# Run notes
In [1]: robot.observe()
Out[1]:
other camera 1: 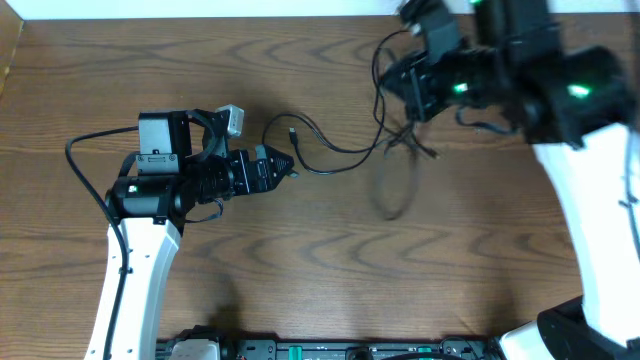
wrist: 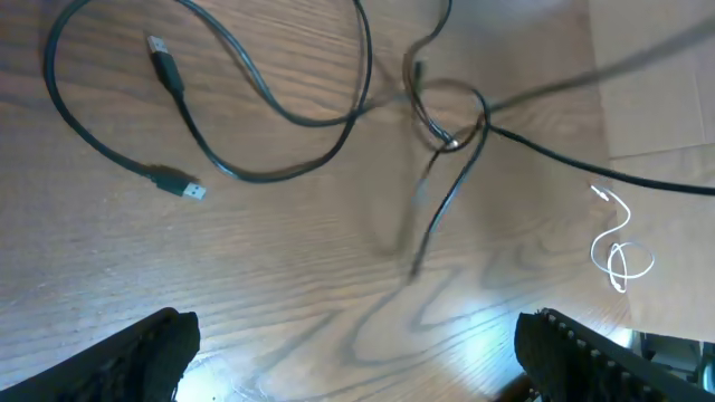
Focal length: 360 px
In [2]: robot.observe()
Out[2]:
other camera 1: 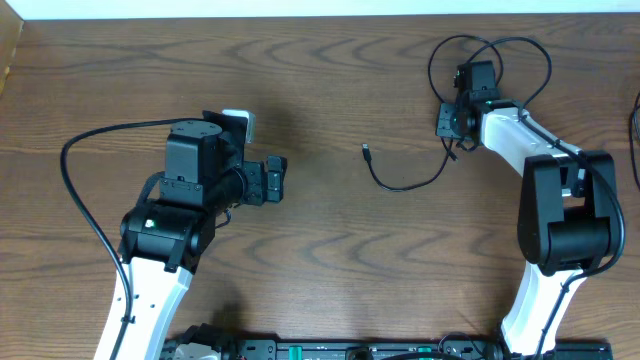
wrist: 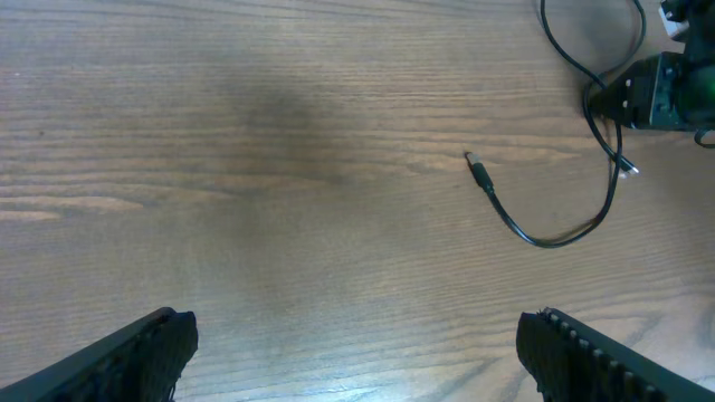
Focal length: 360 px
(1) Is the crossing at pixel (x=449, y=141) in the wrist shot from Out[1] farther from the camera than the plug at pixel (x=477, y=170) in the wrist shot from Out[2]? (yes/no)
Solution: yes
